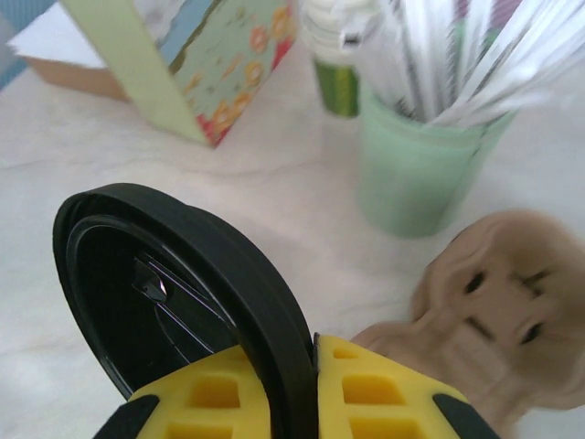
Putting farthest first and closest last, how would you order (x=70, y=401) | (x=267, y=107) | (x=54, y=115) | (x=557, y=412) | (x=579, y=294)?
(x=54, y=115), (x=267, y=107), (x=70, y=401), (x=557, y=412), (x=579, y=294)

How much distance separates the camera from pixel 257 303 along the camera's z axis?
65 millimetres

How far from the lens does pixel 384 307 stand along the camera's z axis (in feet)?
1.067

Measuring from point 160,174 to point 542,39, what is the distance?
382mm

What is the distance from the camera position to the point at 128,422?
0.056 meters

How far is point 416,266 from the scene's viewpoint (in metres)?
0.338

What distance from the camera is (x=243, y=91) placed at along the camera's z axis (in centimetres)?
44.7

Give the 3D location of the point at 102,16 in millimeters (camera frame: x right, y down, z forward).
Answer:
(-163, -179, 313)

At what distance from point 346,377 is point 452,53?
26.7cm

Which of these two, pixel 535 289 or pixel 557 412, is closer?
pixel 535 289

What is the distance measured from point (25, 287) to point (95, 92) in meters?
0.284

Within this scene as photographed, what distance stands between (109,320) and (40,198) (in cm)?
42.0

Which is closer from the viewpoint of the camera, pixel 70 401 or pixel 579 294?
pixel 579 294

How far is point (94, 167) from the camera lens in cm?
45.5

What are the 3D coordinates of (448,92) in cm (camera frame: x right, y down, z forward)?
(12.2, -9.8, 27.3)

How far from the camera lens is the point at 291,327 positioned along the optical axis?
69mm

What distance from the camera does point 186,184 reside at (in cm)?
42.2

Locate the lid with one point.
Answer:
(183, 284)
